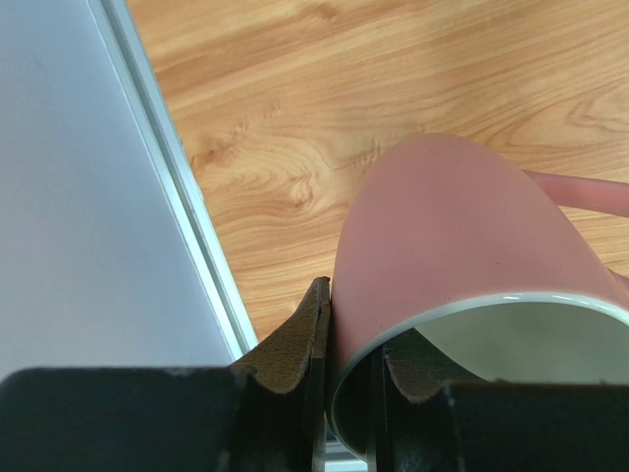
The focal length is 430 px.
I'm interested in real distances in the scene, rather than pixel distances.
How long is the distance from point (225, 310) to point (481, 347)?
0.789 feet

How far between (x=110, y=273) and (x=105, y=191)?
0.184 feet

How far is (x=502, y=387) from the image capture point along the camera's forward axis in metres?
0.032

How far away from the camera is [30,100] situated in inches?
10.39

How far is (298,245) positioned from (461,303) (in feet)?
0.666

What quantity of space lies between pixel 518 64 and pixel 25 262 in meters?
0.282

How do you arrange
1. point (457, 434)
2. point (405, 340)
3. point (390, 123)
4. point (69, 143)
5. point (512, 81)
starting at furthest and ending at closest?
point (69, 143), point (390, 123), point (512, 81), point (405, 340), point (457, 434)

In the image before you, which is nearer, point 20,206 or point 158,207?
point 20,206

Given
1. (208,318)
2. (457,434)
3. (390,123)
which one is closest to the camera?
(457,434)

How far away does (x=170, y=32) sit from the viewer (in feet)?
0.850

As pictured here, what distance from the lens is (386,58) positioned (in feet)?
0.744

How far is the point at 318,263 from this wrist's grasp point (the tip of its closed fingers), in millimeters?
129

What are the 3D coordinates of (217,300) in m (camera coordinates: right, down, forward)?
(-0.076, 0.051, 0.344)

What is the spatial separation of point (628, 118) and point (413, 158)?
152 millimetres

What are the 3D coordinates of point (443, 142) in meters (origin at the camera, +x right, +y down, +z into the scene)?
(0.042, -0.030, 0.134)

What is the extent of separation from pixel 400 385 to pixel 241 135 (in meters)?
0.227

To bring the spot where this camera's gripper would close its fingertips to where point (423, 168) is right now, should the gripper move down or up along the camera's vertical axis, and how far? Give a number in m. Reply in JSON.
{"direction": "up", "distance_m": 0.040}

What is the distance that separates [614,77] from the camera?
0.197m

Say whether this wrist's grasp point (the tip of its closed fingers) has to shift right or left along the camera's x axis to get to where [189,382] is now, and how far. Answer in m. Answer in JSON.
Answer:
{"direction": "left", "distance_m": 0.023}

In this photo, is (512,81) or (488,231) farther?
(512,81)

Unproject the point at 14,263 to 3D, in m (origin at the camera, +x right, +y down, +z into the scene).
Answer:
(-0.159, 0.015, 0.239)

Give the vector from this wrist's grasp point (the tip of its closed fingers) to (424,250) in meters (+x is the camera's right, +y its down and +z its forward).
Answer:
(0.012, -0.017, -0.056)

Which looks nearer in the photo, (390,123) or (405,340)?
(405,340)

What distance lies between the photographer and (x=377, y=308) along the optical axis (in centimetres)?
9.0

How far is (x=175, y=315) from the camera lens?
33.1 centimetres

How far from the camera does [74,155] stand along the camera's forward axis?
0.282 meters

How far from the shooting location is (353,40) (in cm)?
22.9
